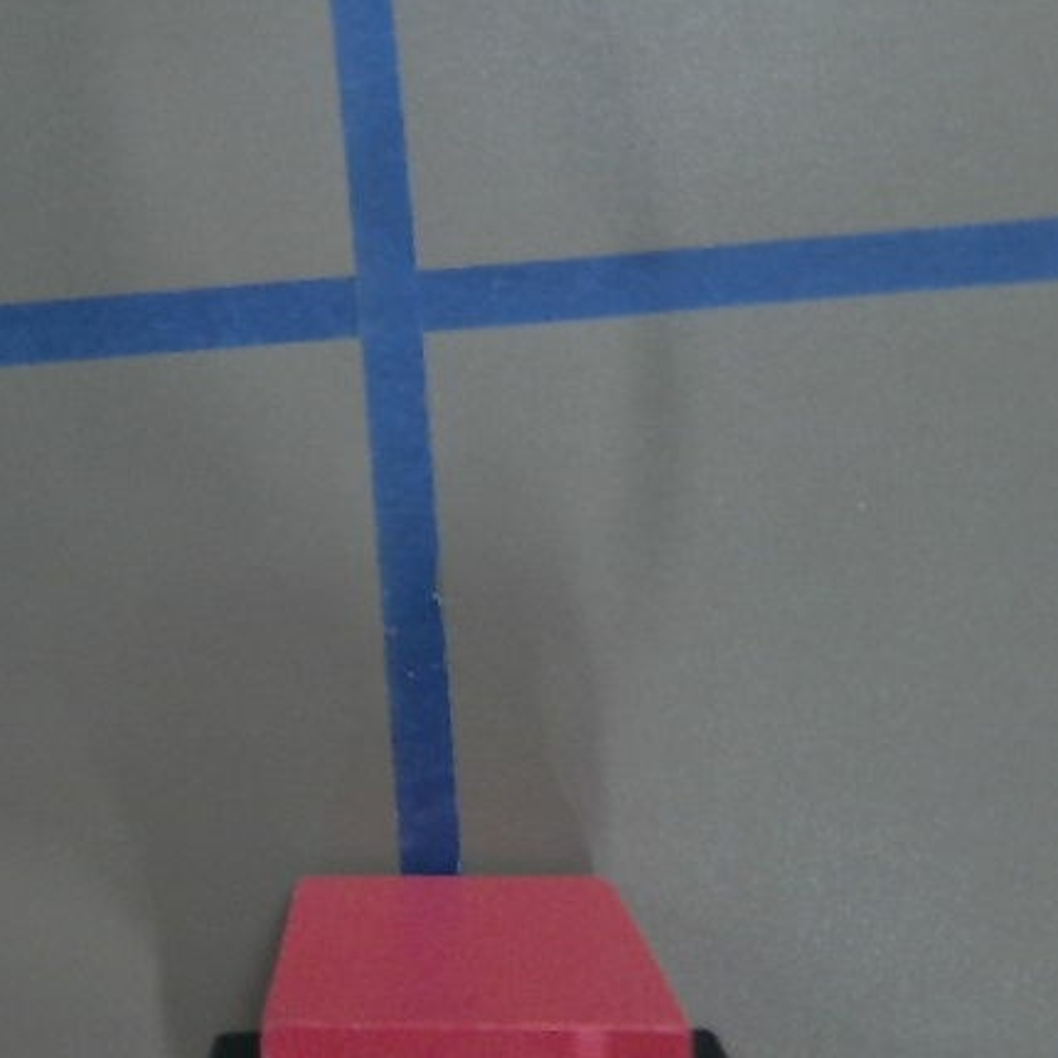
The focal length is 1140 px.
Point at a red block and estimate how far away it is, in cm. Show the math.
Location: (397, 965)
Edge pixels: (279, 966), (658, 966)
Apparent size = 658 - 279 = 379 px
Physical size: about 5.0 cm
Depth = focal length * physical size / apparent size = 1140 * 5.0 / 379 = 15.0 cm
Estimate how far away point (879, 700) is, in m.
0.18
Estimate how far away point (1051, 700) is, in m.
0.18
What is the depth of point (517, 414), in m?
0.18
